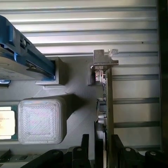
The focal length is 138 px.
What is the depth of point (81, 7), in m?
0.238
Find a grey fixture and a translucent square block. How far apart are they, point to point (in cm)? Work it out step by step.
Grey fixture: pixel (76, 87), depth ≈ 22.5 cm
Translucent square block: pixel (41, 120), depth ≈ 8.3 cm
Difference across the image ≈ 1.9 cm
Depth difference = 22.5 − 8.3 = 14.2 cm
Distance = √(difference across the image² + depth difference²) = √(1.9² + 14.2²) = 14.3 cm
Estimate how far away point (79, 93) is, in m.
0.225
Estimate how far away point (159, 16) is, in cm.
21.9
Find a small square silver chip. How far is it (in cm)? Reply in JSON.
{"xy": [0, 120], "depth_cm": 20.6}
